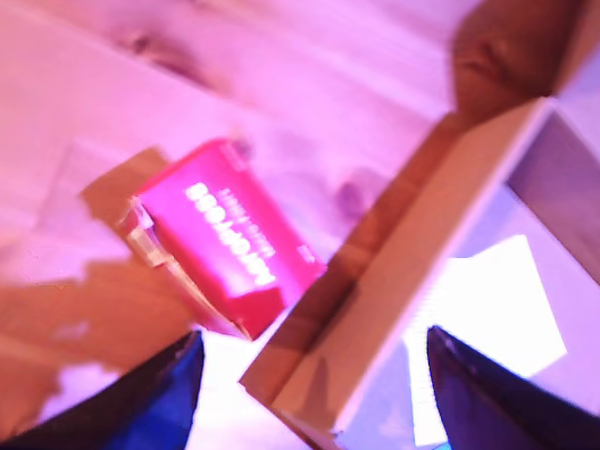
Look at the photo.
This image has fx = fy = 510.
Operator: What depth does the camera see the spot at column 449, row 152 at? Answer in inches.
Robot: 11.0 in
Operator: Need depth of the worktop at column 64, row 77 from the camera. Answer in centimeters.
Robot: 21.3 cm
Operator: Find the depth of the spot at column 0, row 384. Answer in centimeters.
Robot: 19.4 cm
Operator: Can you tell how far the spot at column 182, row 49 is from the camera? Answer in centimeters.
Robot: 23.2 cm
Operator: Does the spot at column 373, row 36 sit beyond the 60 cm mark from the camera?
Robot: nope
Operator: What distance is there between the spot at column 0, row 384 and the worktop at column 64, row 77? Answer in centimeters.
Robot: 12.4 cm
